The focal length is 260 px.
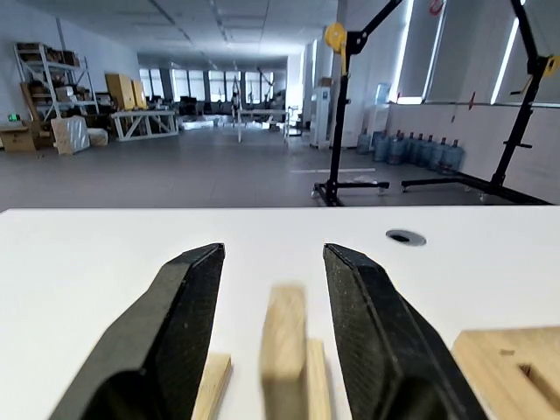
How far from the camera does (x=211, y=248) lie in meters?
0.088

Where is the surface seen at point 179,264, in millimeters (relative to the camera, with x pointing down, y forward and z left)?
(10, 74, 28)

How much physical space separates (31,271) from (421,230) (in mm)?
558

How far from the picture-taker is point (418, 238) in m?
0.420

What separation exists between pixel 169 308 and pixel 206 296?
2.0 centimetres

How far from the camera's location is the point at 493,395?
0.176 meters

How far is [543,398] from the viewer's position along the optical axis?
0.167 metres

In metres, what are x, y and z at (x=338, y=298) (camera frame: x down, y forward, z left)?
(0.022, 0.082, -0.018)

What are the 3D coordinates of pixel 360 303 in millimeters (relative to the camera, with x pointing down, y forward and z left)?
(18, 66, -20)

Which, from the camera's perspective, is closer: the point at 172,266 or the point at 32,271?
the point at 172,266

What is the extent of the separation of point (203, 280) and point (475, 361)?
222 millimetres

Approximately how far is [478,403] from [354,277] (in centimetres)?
3.4

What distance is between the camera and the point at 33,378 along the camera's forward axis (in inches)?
7.92

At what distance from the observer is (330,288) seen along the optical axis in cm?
9.0

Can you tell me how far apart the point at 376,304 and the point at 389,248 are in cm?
35.6

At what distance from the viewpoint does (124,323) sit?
5.8 centimetres

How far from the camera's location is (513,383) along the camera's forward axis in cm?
17.3

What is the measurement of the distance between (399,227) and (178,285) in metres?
0.450

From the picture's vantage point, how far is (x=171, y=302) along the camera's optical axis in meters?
0.062
